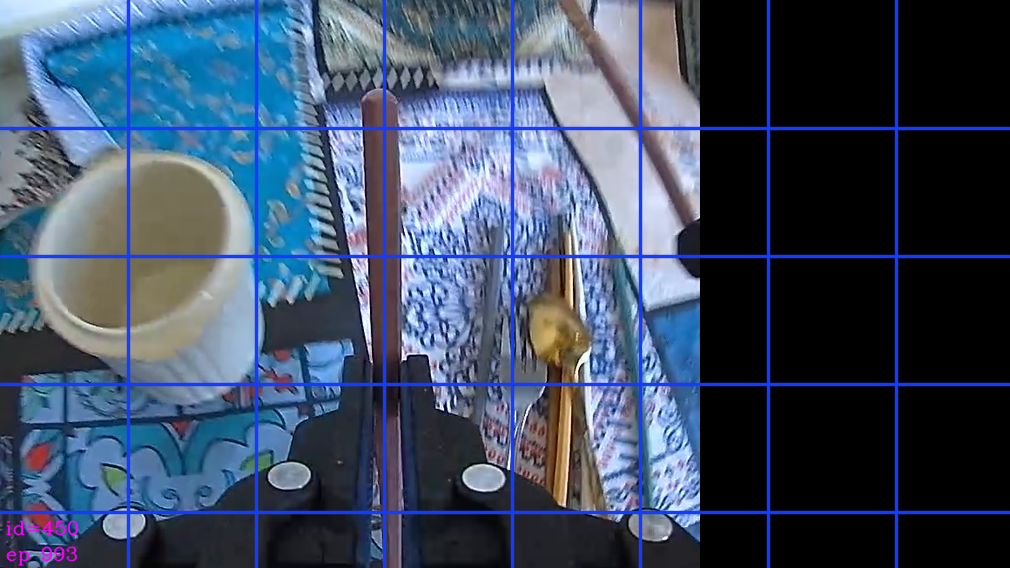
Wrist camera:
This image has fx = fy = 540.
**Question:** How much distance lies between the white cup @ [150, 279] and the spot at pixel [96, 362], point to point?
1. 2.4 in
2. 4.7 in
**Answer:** 1.

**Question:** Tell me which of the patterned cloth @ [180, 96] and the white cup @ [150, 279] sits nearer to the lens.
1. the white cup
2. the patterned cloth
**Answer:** 1.

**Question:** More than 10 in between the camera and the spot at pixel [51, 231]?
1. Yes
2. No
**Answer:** 2.

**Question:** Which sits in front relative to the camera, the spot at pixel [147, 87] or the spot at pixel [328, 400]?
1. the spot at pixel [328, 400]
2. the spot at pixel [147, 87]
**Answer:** 1.

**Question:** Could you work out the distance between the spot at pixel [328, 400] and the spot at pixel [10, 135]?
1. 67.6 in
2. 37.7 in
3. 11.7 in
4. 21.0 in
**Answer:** 3.

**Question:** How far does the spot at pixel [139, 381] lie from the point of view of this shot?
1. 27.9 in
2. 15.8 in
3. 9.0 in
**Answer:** 3.

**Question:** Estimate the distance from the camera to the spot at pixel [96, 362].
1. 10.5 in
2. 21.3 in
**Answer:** 1.

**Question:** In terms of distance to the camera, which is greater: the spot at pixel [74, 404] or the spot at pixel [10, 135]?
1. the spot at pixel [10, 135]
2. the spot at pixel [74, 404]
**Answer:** 1.

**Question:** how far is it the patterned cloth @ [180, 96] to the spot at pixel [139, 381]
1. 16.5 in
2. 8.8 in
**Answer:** 2.

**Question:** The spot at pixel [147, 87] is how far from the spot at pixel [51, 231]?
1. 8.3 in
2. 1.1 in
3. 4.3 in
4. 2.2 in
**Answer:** 1.

